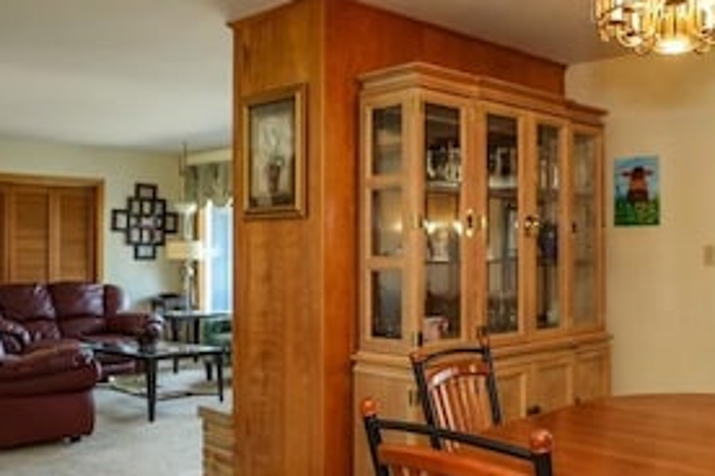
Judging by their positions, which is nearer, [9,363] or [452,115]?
[452,115]

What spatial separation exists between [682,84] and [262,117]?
221 centimetres

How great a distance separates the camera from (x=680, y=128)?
408 centimetres

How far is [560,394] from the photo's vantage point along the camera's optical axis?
13.0ft

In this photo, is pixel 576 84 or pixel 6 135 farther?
pixel 6 135

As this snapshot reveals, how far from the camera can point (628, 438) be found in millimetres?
2111

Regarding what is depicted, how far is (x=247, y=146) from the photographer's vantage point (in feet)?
13.1

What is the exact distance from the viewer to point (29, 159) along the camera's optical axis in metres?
9.29

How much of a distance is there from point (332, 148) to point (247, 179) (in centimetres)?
57

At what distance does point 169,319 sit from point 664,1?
24.3 ft

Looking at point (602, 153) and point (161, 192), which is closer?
point (602, 153)

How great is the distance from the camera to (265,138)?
388cm

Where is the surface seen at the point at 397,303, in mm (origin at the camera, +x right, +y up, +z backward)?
(194, -294, -3546)

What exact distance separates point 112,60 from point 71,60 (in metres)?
0.26

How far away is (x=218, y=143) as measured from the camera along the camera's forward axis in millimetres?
9371

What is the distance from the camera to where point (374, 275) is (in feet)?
11.8

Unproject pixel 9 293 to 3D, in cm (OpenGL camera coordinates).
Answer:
(-317, -52, -805)

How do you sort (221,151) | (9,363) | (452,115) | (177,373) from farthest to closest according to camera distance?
(221,151) → (177,373) → (9,363) → (452,115)

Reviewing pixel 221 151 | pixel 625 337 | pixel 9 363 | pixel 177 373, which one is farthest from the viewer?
pixel 221 151

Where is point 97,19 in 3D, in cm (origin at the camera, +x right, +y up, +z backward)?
(-127, 110, -427)

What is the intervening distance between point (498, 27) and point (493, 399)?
218 centimetres

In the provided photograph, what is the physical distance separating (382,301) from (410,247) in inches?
12.3

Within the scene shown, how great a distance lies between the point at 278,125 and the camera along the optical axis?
380 cm
